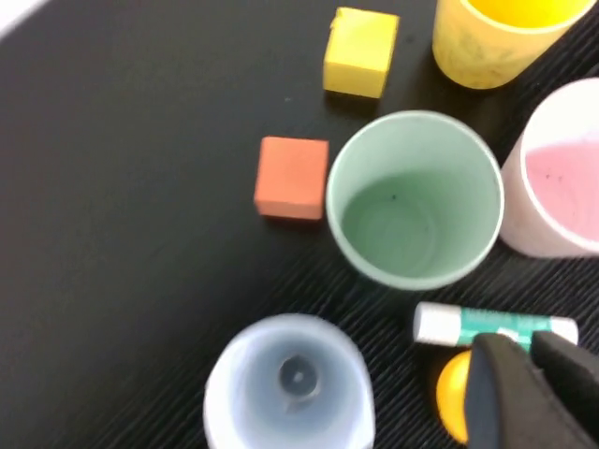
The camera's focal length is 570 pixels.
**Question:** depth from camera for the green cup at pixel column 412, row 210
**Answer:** 339 mm

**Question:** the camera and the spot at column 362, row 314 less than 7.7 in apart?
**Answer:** no

